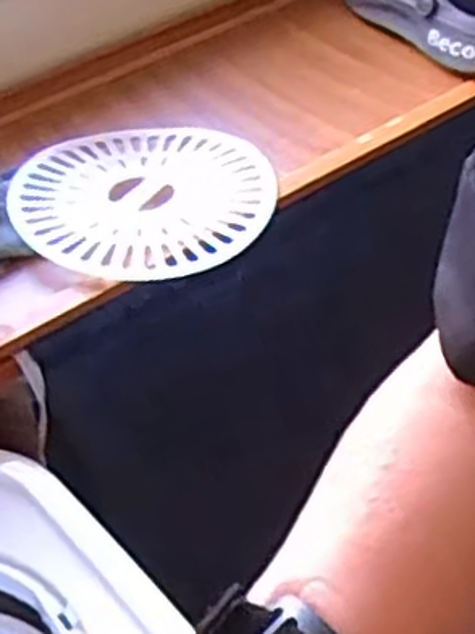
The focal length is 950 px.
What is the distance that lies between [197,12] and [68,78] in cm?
20.5

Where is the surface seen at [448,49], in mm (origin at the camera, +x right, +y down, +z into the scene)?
(206, -261, 924)

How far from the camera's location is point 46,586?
0.648 m

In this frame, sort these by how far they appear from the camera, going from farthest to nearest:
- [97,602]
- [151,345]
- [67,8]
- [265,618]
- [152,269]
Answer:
1. [67,8]
2. [151,345]
3. [152,269]
4. [97,602]
5. [265,618]

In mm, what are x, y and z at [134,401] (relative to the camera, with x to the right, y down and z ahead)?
(-90, 73, 840)

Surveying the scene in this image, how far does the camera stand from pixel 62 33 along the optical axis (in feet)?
3.061

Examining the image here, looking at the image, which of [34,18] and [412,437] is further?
[34,18]

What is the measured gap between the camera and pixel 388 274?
2.957 feet

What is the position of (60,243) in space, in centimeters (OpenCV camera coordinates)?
(-14.2, -5.9, 75.1)

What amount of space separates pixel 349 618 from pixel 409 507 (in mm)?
41

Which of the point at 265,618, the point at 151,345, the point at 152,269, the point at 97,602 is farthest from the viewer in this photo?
the point at 151,345

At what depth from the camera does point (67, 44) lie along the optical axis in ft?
3.090

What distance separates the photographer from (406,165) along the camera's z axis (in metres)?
0.874

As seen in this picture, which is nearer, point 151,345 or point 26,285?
point 26,285

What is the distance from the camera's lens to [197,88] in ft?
3.038

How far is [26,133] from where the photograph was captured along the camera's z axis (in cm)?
90.4

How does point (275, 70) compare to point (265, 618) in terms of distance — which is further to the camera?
point (275, 70)

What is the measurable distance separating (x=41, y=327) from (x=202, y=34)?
1.473 feet

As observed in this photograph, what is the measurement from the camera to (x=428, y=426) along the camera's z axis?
349 mm

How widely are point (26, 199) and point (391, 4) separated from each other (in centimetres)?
44.9

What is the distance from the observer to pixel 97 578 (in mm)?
636

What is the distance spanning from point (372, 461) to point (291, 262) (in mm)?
517
